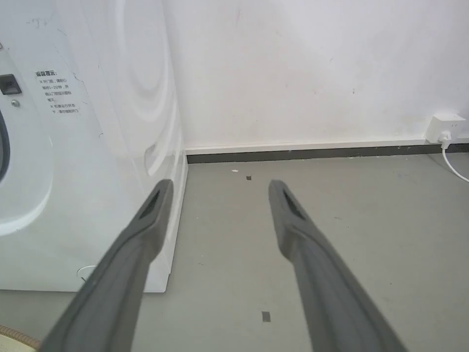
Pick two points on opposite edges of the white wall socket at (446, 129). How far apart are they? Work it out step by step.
True span ≈ 10.2 cm
Opposite edges: (430, 122), (458, 135)
Span in pixels = √((458 − 430)² + (135 − 122)²) = 31 px
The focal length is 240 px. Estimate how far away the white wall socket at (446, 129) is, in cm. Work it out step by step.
Distance from the camera = focal length × true span ÷ span in pixels = 240 × 10.2 ÷ 31 = 79.0 cm
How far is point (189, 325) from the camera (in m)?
0.502
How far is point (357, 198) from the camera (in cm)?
74.8
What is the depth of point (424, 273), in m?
0.549
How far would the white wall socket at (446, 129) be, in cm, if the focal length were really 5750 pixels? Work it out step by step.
Distance from the camera = focal length × true span ÷ span in pixels = 5750 × 10.2 ÷ 31 = 1891.9 cm
